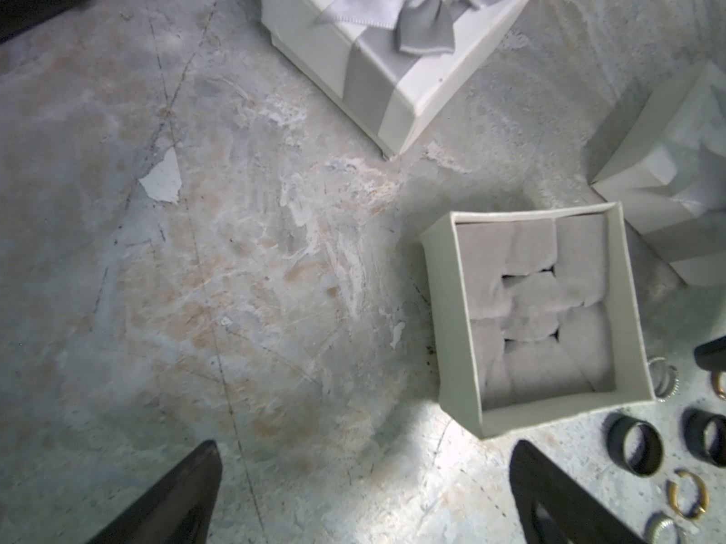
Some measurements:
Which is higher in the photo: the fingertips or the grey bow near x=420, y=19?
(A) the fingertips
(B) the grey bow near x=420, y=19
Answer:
B
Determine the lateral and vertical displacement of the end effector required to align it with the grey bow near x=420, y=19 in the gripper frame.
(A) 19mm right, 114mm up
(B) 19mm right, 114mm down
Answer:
A
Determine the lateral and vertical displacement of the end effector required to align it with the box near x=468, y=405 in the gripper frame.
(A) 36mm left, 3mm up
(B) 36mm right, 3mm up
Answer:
B
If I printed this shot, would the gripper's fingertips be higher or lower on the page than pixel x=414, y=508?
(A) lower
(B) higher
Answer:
B
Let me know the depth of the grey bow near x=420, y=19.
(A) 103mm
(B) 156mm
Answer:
A
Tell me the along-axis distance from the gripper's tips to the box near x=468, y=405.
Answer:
13mm.
